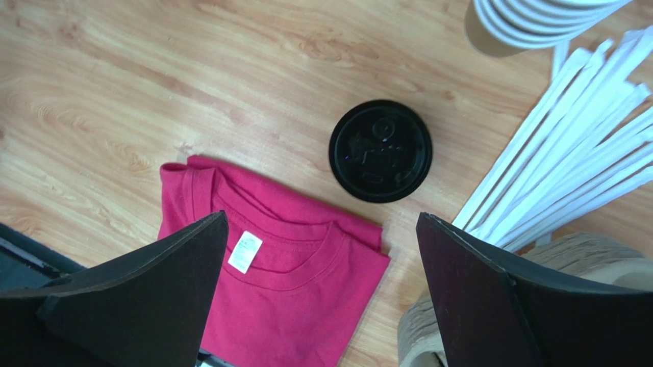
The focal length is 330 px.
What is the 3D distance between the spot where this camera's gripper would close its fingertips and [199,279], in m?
0.057

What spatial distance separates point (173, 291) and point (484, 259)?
9.0cm

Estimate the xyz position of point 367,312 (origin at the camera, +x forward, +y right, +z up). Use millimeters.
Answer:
(369, 51, -146)

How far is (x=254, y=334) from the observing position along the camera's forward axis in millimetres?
375

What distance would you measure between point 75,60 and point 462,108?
44.7 centimetres

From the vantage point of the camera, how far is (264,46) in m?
0.351

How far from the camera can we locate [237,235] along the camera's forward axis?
36.6cm

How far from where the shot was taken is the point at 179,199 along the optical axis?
0.358 m

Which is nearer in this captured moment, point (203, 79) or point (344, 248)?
point (344, 248)

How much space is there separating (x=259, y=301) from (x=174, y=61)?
0.288m

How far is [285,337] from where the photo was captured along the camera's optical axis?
367 mm

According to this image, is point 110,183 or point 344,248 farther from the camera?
point 110,183

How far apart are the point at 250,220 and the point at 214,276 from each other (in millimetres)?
232

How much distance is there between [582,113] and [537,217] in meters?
0.102

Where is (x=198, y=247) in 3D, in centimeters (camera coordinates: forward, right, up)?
(11.6, -4.4, -2.3)

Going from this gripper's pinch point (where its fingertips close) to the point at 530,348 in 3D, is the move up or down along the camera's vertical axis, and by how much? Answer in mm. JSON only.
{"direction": "down", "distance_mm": 18}

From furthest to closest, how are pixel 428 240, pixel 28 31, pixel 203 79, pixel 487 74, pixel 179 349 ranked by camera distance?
1. pixel 28 31
2. pixel 203 79
3. pixel 487 74
4. pixel 428 240
5. pixel 179 349

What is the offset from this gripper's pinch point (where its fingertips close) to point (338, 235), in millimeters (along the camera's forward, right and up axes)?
(189, 18, -37)

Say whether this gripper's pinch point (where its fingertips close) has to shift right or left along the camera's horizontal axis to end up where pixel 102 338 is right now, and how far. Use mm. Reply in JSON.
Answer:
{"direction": "left", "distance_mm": 45}

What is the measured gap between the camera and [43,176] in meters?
0.421

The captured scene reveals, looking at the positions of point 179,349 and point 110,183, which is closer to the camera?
point 179,349

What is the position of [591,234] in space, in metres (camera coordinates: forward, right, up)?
(0.276, 0.228, -0.045)

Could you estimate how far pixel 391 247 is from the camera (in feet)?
1.165

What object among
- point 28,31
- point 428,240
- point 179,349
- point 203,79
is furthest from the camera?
point 28,31

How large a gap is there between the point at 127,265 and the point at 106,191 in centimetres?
38.7

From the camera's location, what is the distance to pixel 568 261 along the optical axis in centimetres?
25.6

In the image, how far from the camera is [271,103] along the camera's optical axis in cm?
35.7
